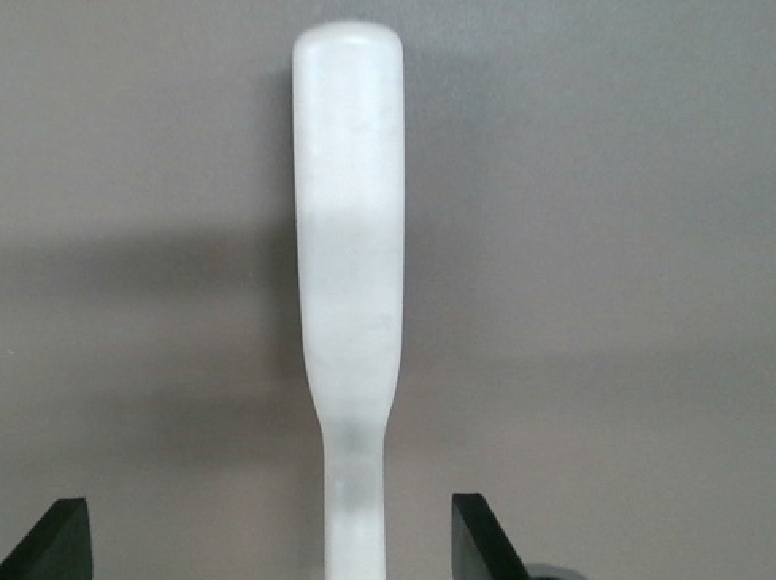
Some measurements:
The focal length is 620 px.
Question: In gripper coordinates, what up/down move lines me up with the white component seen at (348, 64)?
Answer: 12.8 centimetres up.

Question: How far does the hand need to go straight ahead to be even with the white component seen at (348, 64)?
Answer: 5.5 centimetres forward.

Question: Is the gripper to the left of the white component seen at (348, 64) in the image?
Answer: Yes.

